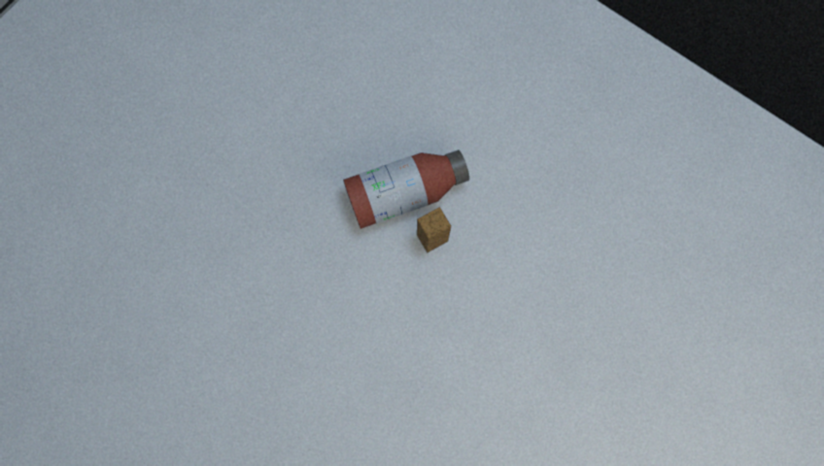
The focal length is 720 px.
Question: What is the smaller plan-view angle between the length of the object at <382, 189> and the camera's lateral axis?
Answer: 20 deg.

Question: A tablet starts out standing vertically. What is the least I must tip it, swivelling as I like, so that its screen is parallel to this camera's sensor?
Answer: 75 deg.

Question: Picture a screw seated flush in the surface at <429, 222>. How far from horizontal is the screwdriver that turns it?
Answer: 90 deg.

